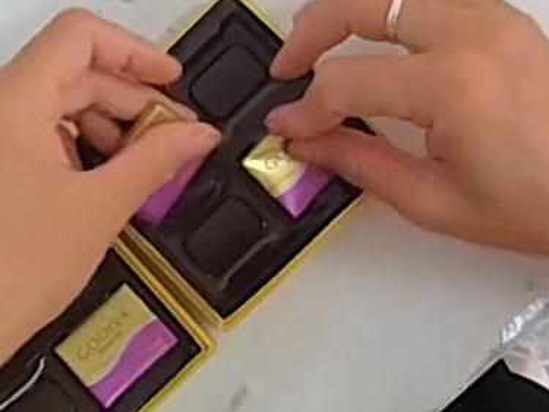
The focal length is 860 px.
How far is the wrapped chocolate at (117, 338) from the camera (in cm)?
33.5
